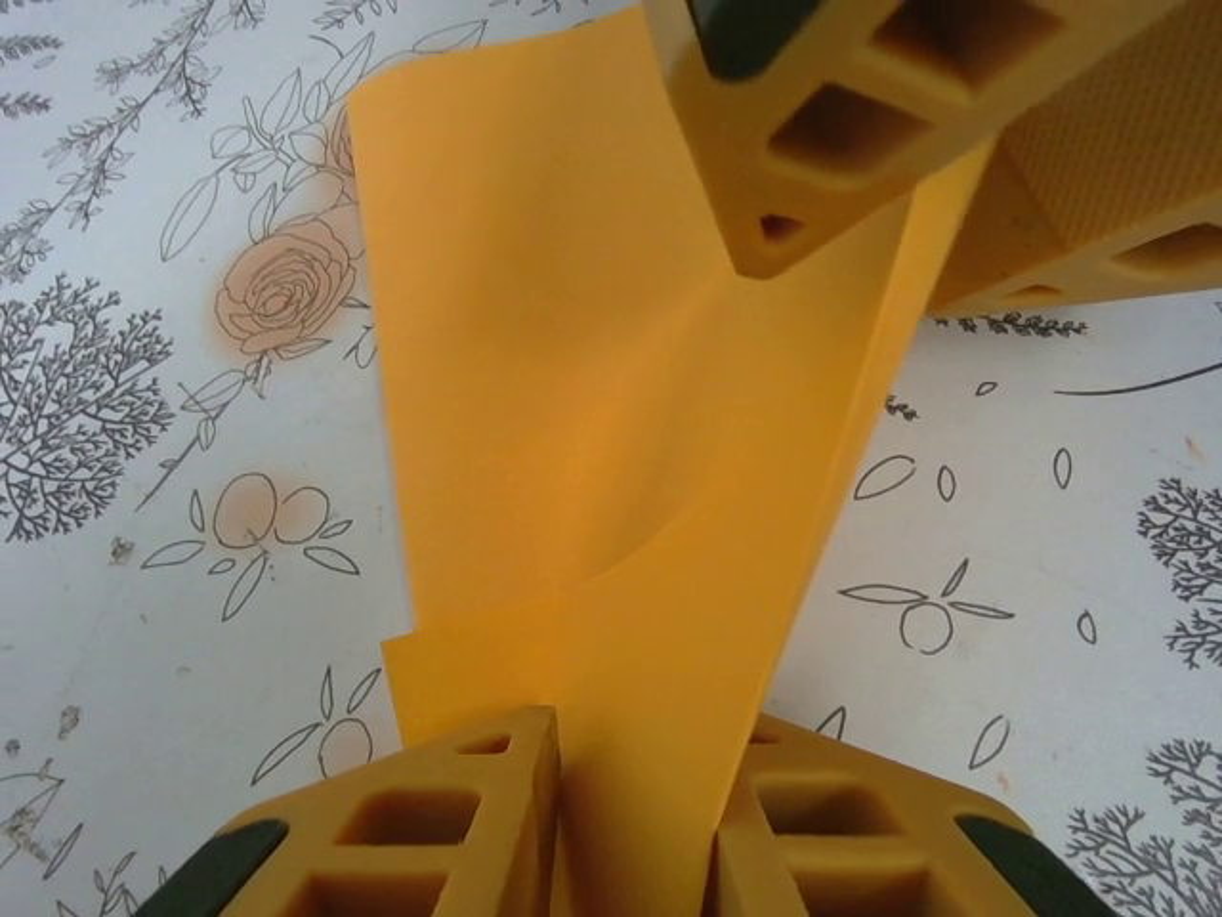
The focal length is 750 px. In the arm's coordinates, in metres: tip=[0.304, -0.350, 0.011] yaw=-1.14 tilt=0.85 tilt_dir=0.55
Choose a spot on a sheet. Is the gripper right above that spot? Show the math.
Sheet: at (594, 440)
Where the gripper would land: (618, 738)
Offset right in the image ≈ -0.003 m
Offset up in the image ≈ 0.042 m
Image right, in the arm's axes = (cos(yaw), sin(yaw)) = (cos(-1.14), sin(-1.14)) = (0.418, -0.909)
Image up, in the arm's axes = (-sin(yaw), cos(yaw)) = (0.909, 0.418)
Move = offset right × image right + offset up × image up = -0.003 × (0.418, -0.909) + 0.042 × (0.909, 0.418) = (0.037, 0.020) m
New position = tip + move = (0.304, -0.350) + (0.037, 0.020) = (0.341, -0.330) m
Length of the move = √(0.037² + 0.020²) = 0.042 m
Lined up (within 0.02 m)? 0.042 ≥ 0.02, so no
